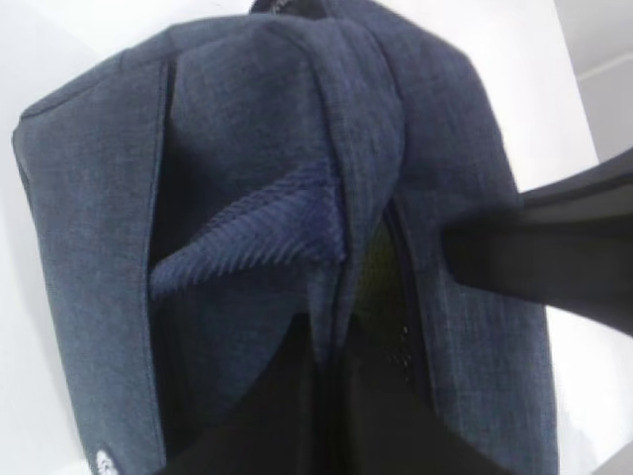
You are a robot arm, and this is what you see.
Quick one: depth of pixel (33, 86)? It's about 304 millimetres away.
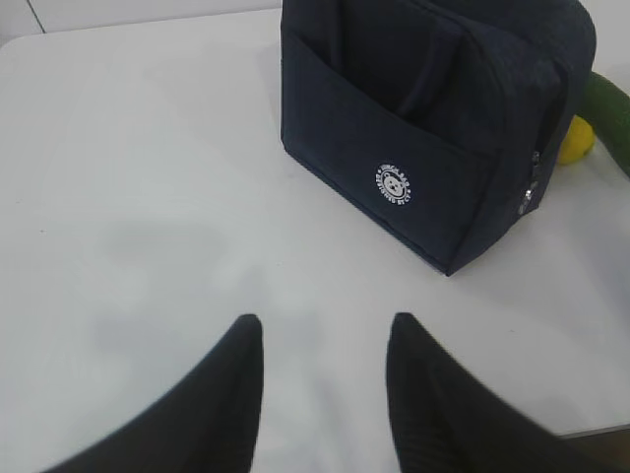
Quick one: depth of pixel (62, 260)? It's about 431 millimetres away.
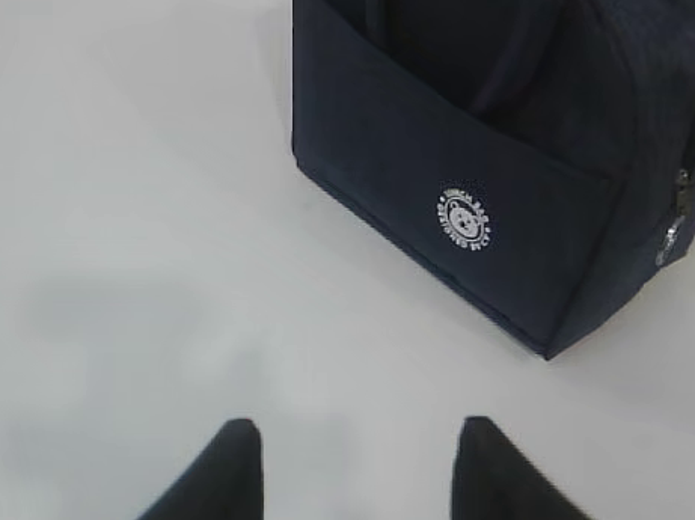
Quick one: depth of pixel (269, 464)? It's about 371 millimetres away.
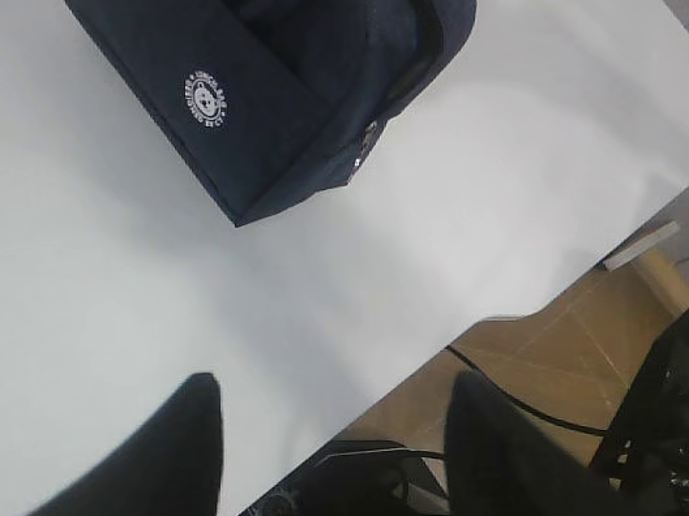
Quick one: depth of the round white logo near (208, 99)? It's about 423 millimetres away.
